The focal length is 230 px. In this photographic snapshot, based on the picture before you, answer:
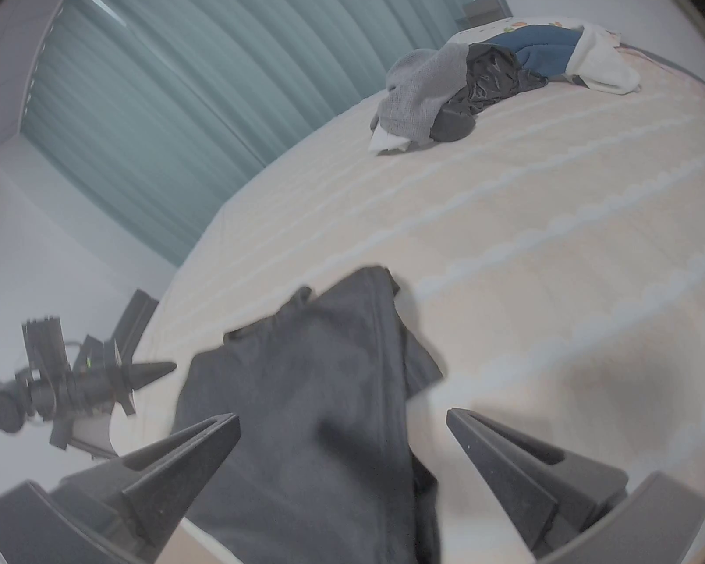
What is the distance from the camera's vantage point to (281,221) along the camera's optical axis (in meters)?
0.42

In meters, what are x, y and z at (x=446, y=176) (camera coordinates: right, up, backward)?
(0.104, 0.116, -0.232)

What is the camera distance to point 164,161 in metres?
1.30

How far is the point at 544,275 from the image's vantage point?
12.0 cm

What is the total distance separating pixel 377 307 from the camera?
0.495 feet

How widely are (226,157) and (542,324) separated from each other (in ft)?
6.08

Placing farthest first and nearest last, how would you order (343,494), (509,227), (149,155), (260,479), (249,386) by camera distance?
(149,155)
(249,386)
(509,227)
(260,479)
(343,494)

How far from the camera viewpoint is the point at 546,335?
102 mm

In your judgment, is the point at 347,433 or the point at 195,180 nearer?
the point at 347,433

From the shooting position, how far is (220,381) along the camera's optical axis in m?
0.20

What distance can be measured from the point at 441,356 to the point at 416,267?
0.08 meters

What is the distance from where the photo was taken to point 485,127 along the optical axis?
25.6 centimetres

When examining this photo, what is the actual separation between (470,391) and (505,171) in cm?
20.4

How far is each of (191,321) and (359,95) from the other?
57.72 inches

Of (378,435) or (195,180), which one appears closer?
(378,435)

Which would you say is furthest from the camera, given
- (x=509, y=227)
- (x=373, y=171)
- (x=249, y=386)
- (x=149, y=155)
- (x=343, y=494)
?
(x=149, y=155)

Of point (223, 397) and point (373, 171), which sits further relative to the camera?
point (373, 171)

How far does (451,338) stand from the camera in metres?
0.13

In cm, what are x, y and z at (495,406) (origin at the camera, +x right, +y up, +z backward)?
(7.5, -6.2, -9.7)

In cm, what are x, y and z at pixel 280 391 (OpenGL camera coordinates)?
(-5.4, -8.2, -15.4)

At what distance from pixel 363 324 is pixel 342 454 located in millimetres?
82

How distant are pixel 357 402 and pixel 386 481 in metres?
0.05

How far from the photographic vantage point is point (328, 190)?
0.39 metres
